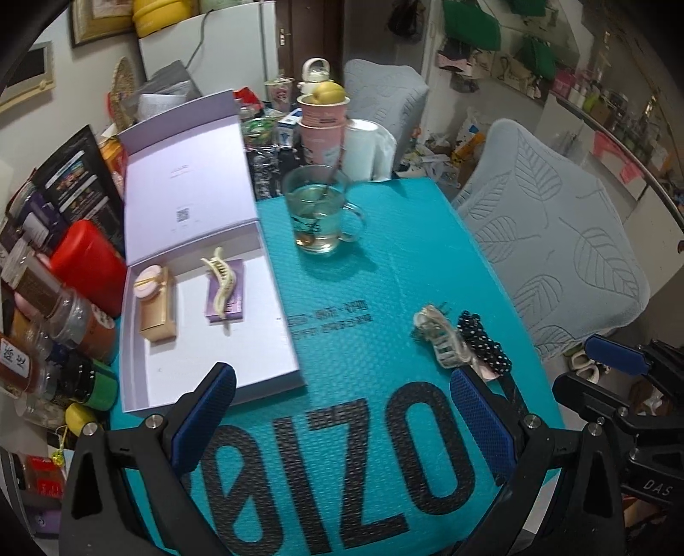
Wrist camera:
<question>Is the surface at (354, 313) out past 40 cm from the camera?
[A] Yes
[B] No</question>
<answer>B</answer>
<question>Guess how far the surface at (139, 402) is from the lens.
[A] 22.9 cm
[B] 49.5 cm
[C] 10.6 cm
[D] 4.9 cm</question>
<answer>A</answer>
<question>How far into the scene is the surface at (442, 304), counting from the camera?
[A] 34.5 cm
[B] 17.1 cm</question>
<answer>A</answer>
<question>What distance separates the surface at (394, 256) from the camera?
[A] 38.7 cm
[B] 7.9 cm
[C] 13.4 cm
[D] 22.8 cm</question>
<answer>A</answer>
